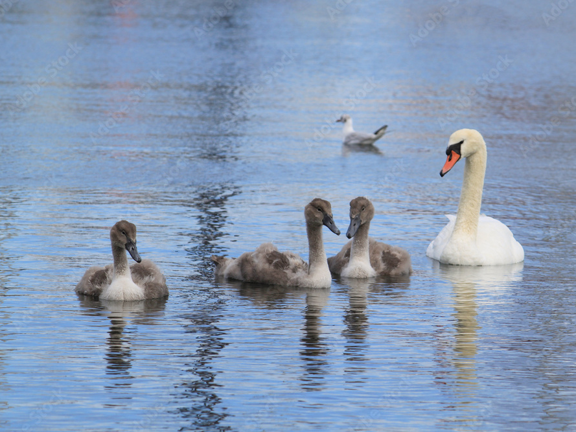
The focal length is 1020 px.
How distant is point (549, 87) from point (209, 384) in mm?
30180

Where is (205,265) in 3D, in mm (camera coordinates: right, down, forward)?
(-974, 583, 12103)

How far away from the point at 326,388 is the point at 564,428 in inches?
71.0

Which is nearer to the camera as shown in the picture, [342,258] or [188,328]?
[188,328]

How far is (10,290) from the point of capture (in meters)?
10.6

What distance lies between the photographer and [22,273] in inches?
447

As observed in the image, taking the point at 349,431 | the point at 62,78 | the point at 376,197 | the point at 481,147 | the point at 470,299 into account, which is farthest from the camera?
the point at 62,78

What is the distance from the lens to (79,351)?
8673 mm

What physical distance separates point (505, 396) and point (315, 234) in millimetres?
3845

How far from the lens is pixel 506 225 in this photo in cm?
1537

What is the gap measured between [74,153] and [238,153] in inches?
132

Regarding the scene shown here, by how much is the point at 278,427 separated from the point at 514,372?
2.30 meters

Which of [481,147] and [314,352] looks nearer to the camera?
[314,352]

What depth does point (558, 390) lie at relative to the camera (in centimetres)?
796

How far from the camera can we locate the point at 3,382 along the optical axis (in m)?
7.86

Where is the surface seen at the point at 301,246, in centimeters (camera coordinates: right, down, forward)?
(18, 39, 1316)

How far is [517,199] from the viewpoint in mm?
17262

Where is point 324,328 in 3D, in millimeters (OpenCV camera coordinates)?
(344, 1063, 9685)

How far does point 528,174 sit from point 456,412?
13.0 metres

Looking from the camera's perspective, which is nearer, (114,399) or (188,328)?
(114,399)

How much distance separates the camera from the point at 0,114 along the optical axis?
24.8 m

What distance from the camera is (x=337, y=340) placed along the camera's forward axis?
9.29 metres

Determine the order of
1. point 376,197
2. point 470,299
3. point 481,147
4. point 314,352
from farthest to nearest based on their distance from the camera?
point 376,197
point 481,147
point 470,299
point 314,352
